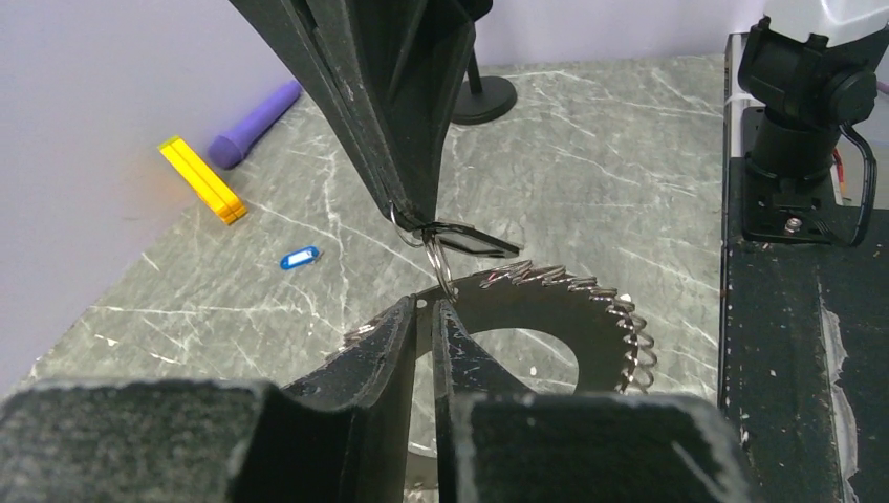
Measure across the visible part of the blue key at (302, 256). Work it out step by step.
Physical size: about 4.9 cm
Endpoints: (280, 264), (319, 251)
Apparent size = sqrt((319 - 280)^2 + (264 - 251)^2) = 41 px
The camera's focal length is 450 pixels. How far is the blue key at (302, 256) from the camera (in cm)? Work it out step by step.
Depth = focal length * physical size / apparent size = 450 * 4.9 / 41 = 53.8 cm
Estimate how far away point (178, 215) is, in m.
0.675
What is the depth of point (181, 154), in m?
0.611
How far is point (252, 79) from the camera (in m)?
0.772
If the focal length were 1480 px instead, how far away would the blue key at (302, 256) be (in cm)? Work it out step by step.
Depth = focal length * physical size / apparent size = 1480 * 4.9 / 41 = 176.9 cm
